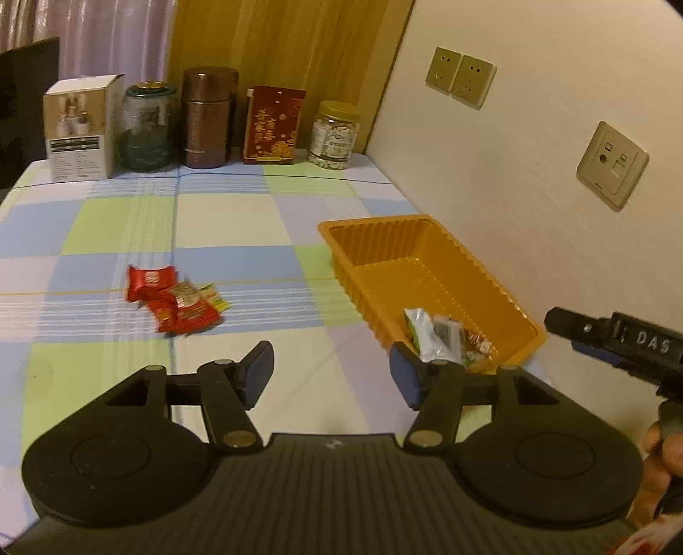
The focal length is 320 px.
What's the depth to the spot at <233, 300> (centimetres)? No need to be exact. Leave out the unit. 36
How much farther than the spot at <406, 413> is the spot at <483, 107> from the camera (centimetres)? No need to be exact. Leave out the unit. 15
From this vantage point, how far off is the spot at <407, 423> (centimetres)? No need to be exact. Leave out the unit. 29
